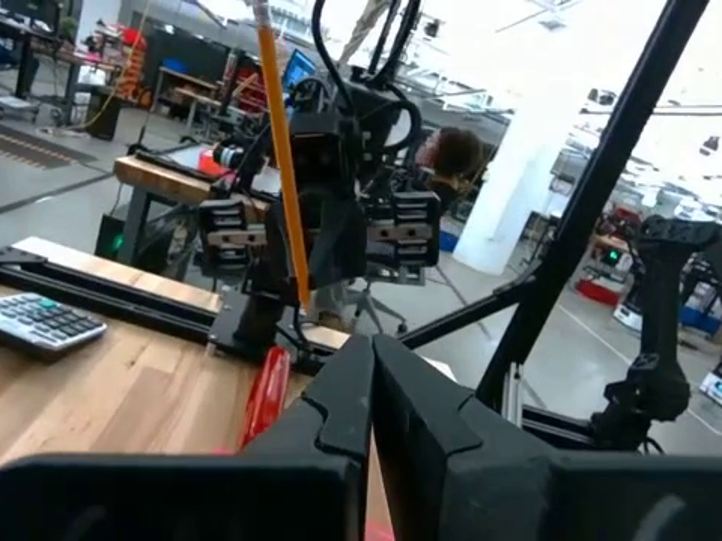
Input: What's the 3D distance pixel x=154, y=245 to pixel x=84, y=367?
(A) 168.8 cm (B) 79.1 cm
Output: (A)
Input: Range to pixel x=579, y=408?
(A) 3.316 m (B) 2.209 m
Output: (A)
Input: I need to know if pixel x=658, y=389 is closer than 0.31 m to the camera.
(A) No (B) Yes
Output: (A)
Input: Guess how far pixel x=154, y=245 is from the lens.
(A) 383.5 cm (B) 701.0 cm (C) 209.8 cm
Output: (C)
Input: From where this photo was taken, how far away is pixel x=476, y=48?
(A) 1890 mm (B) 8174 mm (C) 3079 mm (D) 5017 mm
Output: (D)
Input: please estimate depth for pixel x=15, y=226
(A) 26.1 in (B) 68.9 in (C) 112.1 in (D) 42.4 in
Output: (C)
